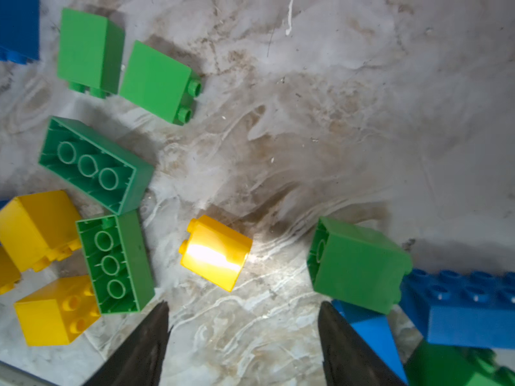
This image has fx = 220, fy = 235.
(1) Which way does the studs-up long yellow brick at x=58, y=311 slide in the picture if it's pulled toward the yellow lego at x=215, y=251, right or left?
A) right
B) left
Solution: A
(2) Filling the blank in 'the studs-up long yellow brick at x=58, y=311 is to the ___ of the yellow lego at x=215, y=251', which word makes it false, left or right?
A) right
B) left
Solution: A
